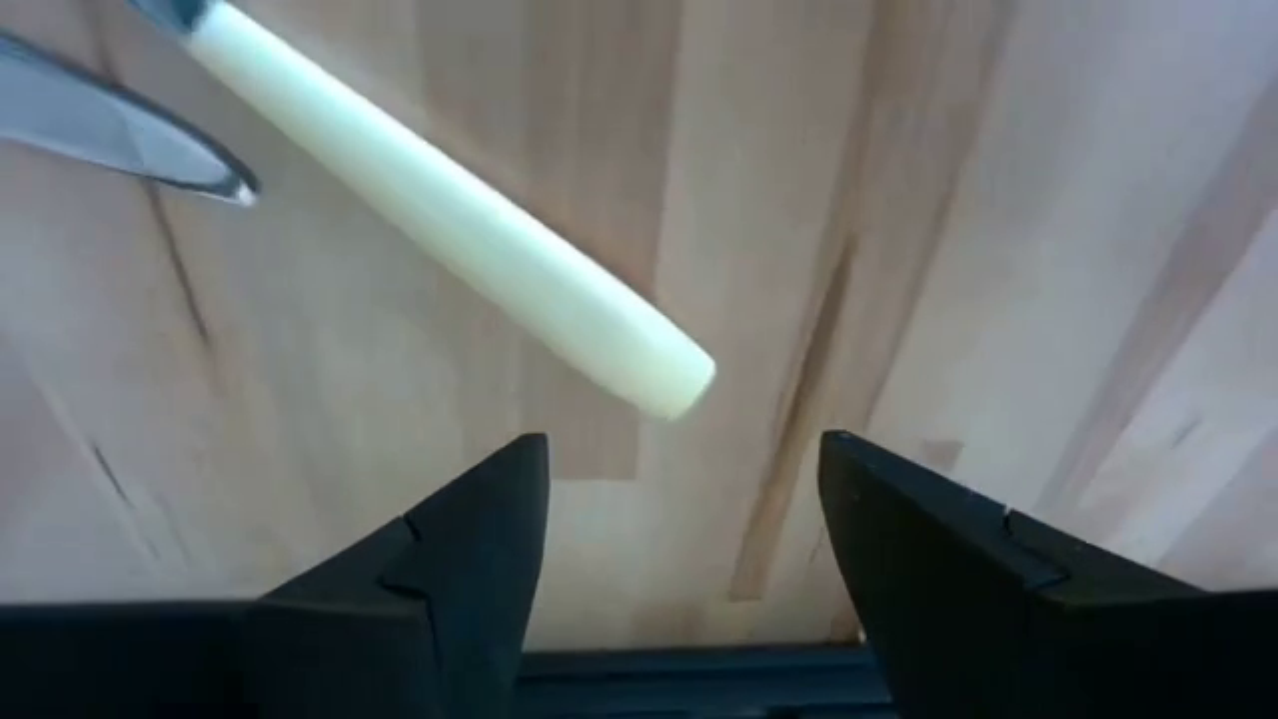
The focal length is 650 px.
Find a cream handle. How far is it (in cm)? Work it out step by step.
Location: (606, 330)
Edges: (420, 246), (473, 176)
Span in the image = √((473 − 420)² + (246 − 176)²) = 88 px
Real span ≈ 1.6 cm
Depth = focal length × real span / span in the image = 650 × 1.6 / 88 = 11.8 cm
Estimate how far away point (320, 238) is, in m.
0.125
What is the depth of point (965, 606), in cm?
7.0
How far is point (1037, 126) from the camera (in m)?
0.121
